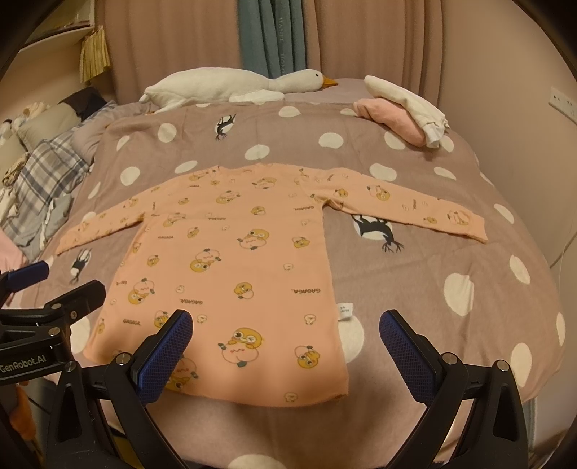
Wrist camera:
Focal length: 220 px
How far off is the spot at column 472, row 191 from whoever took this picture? 39.8 centimetres
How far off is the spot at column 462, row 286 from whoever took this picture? 24.9 centimetres
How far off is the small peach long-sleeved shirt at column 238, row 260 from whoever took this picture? 30.8 centimetres
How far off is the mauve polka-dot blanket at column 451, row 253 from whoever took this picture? 29.2 centimetres
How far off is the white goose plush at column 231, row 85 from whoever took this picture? 65.4 centimetres
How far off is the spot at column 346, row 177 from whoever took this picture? 42.6 centimetres
